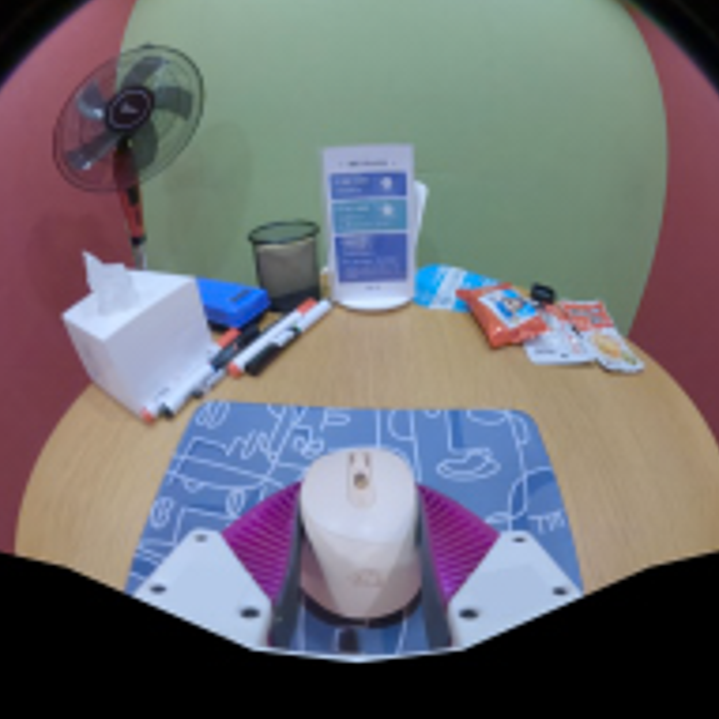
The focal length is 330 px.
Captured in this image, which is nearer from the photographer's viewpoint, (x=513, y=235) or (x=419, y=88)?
(x=419, y=88)

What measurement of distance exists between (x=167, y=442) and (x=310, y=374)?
0.15 m

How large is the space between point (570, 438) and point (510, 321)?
0.508 ft

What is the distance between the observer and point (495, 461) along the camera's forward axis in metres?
0.23

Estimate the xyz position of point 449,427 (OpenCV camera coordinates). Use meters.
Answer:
(0.074, 0.055, 0.258)

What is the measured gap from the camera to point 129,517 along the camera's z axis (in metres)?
0.18

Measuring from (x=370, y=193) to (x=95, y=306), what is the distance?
32.5 centimetres

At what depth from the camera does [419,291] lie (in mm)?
448

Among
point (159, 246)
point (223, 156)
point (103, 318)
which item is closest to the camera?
point (103, 318)

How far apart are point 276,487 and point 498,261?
47.65 inches

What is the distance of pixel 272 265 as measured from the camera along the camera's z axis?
1.223ft

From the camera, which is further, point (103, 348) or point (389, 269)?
point (389, 269)

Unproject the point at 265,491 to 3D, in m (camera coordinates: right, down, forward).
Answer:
(-0.066, 0.092, 0.211)

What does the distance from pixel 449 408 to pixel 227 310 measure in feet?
0.83

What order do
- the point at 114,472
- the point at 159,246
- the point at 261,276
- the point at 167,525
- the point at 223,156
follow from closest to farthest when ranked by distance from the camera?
the point at 167,525
the point at 114,472
the point at 261,276
the point at 223,156
the point at 159,246

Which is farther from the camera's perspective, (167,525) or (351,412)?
(351,412)

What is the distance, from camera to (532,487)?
0.679 feet

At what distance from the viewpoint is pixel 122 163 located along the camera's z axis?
1.881ft

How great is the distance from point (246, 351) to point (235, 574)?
266mm

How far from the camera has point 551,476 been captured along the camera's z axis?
0.695ft

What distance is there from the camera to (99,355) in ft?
0.76

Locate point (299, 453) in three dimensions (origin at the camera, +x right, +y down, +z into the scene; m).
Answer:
(-0.045, 0.070, 0.238)

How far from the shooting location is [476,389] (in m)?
0.30
